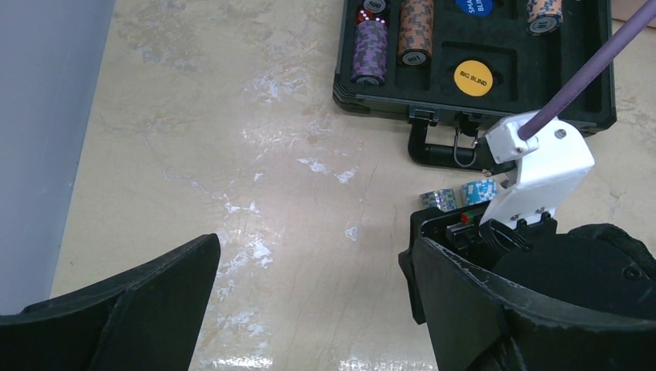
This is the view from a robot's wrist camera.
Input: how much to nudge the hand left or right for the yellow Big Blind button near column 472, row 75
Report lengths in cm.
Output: Right 17.8cm.
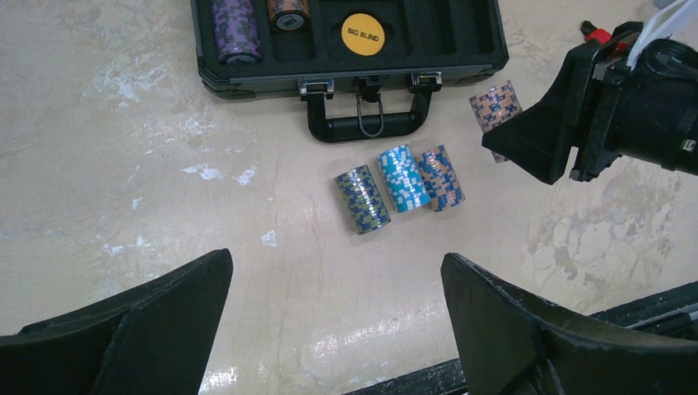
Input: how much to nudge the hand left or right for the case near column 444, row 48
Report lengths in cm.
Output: Right 11.1cm.
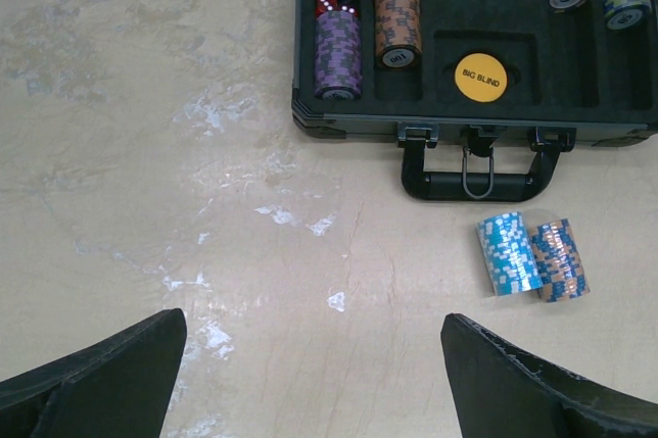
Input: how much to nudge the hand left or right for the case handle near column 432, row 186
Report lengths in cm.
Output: Right 9.5cm.
